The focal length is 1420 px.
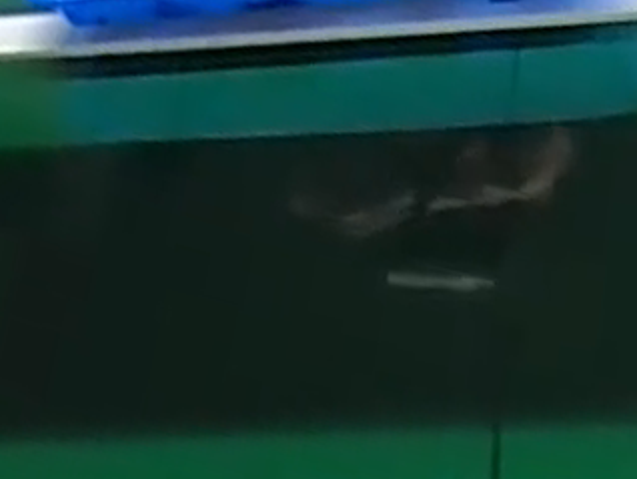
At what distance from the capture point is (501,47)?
76.6 centimetres

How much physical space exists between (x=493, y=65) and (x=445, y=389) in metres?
0.447

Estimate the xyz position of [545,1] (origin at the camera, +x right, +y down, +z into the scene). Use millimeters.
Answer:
(118, -124, 731)

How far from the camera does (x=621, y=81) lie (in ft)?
2.488

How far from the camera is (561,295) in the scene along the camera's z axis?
111.8 cm

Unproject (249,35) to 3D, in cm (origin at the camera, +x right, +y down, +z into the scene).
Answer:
(-3.6, -10.8, 76.1)

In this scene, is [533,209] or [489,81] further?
[533,209]

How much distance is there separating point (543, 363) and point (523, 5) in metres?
0.453

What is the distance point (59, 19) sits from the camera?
761 mm

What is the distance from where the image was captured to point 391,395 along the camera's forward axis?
1.207 metres

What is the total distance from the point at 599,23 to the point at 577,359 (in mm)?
433

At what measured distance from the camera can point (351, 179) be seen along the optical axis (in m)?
0.957

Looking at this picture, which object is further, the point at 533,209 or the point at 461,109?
the point at 533,209

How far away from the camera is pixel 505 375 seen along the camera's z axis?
1.136m

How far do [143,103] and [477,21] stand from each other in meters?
0.198

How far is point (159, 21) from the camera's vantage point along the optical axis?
2.451 feet

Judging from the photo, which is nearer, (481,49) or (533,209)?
(481,49)

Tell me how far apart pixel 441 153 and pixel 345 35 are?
0.211m

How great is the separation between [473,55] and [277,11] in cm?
11.3

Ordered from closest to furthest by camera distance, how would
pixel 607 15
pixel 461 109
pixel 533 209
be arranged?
pixel 607 15 < pixel 461 109 < pixel 533 209

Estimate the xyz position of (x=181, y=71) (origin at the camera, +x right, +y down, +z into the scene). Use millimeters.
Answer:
(-75, -93, 799)

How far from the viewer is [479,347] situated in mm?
1145

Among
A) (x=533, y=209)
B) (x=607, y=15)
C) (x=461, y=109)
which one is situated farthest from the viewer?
(x=533, y=209)
